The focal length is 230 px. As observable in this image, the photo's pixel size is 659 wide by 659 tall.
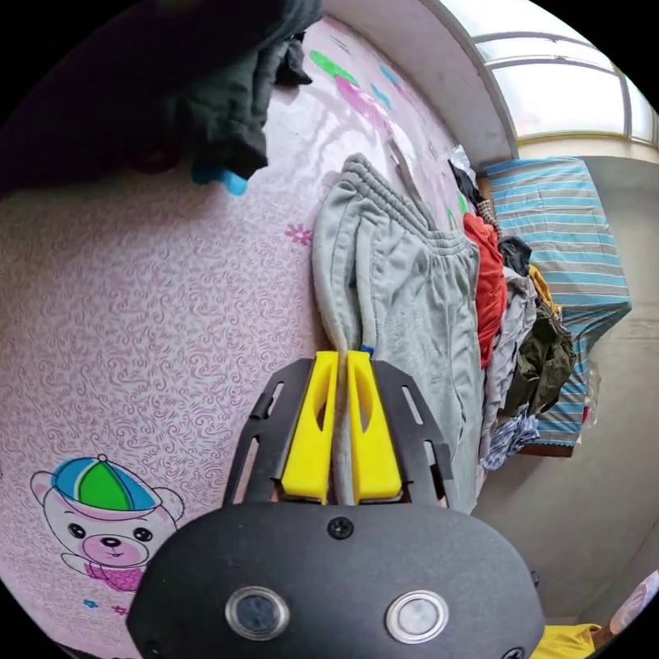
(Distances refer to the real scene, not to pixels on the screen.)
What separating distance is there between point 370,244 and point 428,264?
0.452 feet

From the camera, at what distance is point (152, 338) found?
119mm

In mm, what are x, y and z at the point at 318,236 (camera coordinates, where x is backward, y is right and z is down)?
(-215, -11, -91)

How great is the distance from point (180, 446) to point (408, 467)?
14.4cm

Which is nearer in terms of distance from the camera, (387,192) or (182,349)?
(182,349)

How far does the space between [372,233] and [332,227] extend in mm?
61

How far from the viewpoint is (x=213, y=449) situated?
0.444 ft

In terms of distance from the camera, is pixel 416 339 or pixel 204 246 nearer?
pixel 204 246

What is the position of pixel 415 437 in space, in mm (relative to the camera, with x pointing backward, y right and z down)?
(-72, 31, 38)

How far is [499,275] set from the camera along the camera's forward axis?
60.1 centimetres

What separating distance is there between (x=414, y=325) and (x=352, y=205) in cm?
19.3

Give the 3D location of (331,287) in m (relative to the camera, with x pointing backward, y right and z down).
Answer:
(-0.211, 0.002, -0.039)

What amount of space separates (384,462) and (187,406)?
0.132m

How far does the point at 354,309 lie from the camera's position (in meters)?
0.242

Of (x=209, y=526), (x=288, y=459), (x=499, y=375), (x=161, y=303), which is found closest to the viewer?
(x=209, y=526)

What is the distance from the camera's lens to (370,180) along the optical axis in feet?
0.860

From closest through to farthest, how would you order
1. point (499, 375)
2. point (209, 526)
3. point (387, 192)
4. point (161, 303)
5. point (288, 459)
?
point (209, 526) < point (288, 459) < point (161, 303) < point (387, 192) < point (499, 375)

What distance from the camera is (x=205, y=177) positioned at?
0.147 m

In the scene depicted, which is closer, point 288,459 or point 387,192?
point 288,459

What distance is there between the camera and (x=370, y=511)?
4.5 centimetres

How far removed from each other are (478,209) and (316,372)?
1.374m

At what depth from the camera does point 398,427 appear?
7.7cm

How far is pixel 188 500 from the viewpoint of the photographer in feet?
0.375
